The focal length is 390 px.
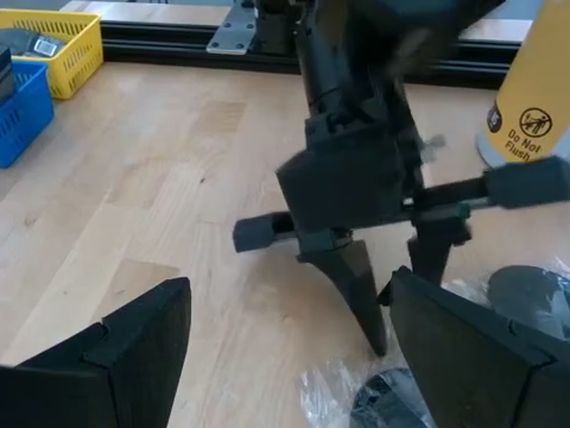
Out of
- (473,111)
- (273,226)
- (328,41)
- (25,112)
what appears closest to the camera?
(328,41)

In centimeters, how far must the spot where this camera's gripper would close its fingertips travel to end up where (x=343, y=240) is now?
12.6

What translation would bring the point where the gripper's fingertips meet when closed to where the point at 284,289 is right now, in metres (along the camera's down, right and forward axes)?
(0.033, -0.002, 0.164)

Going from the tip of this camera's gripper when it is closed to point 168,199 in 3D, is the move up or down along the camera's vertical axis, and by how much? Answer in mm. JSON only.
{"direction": "up", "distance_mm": 33}

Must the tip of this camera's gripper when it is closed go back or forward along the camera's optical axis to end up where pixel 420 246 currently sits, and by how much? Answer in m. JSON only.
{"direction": "forward", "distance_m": 0.094}

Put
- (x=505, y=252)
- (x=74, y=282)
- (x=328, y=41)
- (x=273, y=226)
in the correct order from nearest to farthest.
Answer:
1. (x=328, y=41)
2. (x=273, y=226)
3. (x=74, y=282)
4. (x=505, y=252)

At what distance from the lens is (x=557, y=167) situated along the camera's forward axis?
0.18 m

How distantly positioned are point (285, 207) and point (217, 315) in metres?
0.11

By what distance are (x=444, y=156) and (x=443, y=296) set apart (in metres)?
0.30

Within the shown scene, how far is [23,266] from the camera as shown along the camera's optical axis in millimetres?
281

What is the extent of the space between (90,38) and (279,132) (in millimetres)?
262

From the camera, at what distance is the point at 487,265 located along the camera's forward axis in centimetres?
29.0

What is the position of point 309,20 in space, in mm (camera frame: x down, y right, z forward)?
(-110, 13, 221)

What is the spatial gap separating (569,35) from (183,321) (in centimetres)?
30.9

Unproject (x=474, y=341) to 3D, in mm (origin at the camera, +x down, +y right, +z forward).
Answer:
(24, 35, 73)

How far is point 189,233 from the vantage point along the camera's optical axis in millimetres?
304

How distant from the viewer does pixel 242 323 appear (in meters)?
0.26

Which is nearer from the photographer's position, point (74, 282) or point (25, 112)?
point (74, 282)

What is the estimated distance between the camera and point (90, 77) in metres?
0.46

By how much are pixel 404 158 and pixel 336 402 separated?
0.14m

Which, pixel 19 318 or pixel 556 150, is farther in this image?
pixel 556 150

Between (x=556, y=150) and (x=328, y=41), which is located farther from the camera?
(x=556, y=150)

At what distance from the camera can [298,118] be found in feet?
1.32

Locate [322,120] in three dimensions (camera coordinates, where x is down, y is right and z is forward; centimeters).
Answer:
(-5.1, 2.0, 21.5)

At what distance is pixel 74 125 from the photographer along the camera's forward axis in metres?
0.40

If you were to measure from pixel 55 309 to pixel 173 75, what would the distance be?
31.1 centimetres

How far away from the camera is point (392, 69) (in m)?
0.20
